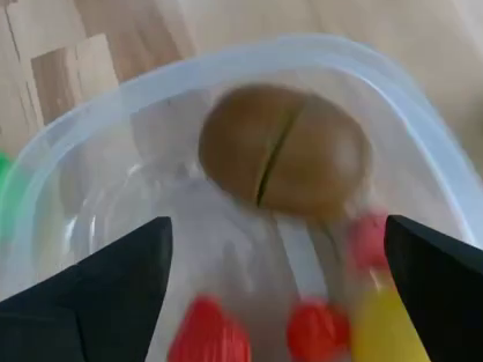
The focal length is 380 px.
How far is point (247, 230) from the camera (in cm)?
17.5
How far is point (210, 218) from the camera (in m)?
0.178
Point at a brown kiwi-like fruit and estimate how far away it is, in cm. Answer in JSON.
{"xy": [284, 148], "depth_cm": 13.4}
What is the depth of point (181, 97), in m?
0.194
